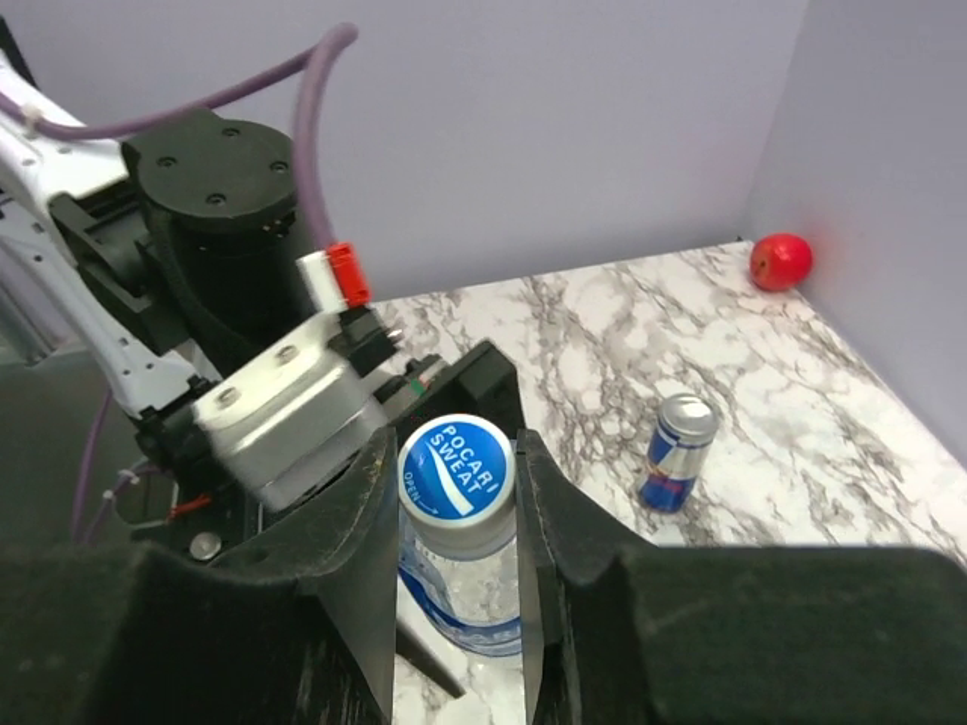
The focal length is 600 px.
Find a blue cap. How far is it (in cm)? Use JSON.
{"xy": [458, 456], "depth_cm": 13.6}
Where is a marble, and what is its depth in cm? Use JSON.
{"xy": [821, 459], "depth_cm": 64.4}
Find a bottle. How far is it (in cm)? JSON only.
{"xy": [458, 521], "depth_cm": 13.0}
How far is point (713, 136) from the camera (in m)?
0.832
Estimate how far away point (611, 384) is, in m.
0.728
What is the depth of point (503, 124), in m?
0.748
